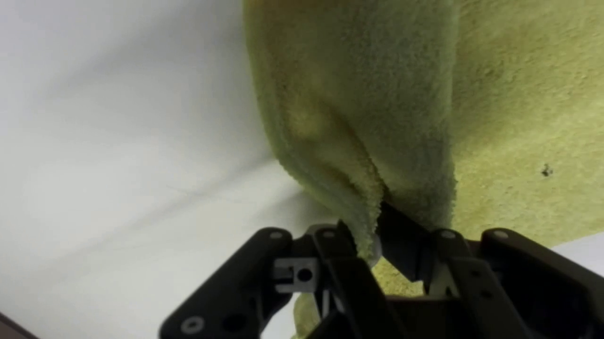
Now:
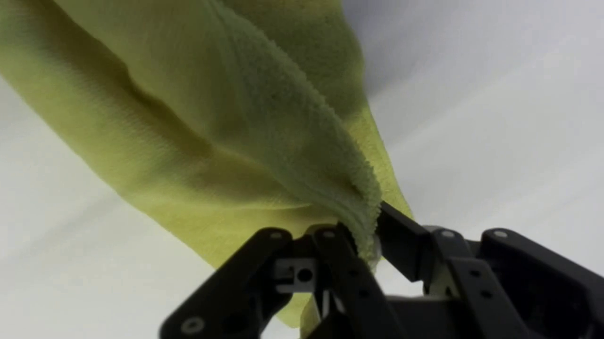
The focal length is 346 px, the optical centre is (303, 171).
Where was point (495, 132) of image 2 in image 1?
out of view
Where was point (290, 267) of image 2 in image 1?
on the gripper
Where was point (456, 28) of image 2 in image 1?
out of view
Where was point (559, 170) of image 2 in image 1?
out of view
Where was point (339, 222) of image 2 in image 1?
on the gripper
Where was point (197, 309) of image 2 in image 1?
on the gripper
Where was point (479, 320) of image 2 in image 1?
on the gripper
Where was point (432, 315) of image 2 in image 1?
on the gripper
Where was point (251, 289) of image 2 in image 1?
on the gripper
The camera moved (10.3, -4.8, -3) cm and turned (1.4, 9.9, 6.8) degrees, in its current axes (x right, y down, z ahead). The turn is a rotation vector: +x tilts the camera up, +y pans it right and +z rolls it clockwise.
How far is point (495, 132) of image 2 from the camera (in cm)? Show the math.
Match in image 1: out of view, so can't triangulate
Depth by eye ≈ 23.3 cm
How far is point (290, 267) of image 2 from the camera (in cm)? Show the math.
Match in image 1: it moves with the camera, so can't triangulate
Depth by eye ≈ 11.1 cm
